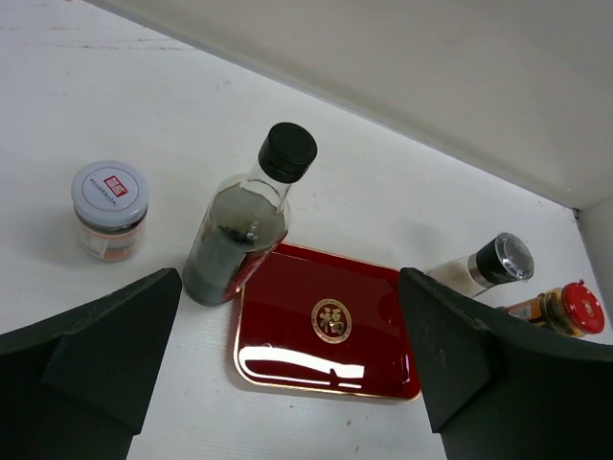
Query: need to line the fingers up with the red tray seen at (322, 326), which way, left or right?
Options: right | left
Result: right
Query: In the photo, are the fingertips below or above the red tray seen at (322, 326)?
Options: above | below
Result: above
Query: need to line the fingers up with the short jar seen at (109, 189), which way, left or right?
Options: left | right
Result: left
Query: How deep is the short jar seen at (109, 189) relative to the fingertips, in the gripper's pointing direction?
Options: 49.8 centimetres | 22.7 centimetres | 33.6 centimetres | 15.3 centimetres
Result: 15.3 centimetres
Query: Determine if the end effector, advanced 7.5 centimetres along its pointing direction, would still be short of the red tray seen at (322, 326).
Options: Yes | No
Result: Yes
